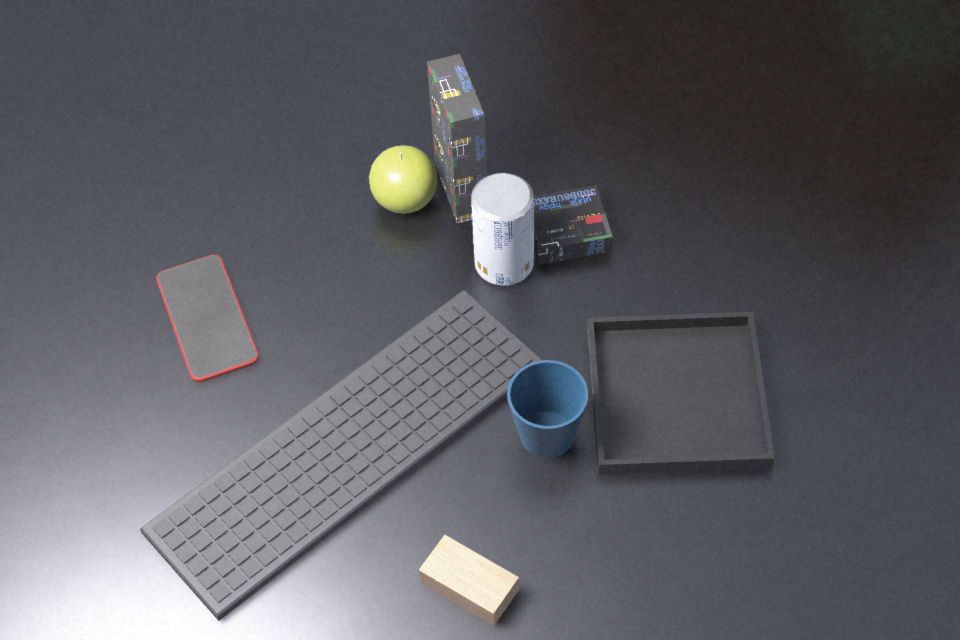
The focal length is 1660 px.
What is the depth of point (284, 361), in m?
1.789
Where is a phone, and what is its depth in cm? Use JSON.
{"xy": [207, 318], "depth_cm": 181.4}
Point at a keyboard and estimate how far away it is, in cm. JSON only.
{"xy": [338, 454], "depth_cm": 170.2}
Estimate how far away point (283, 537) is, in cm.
164.9
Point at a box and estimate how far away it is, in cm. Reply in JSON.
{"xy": [570, 225], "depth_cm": 184.7}
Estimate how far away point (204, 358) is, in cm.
178.4
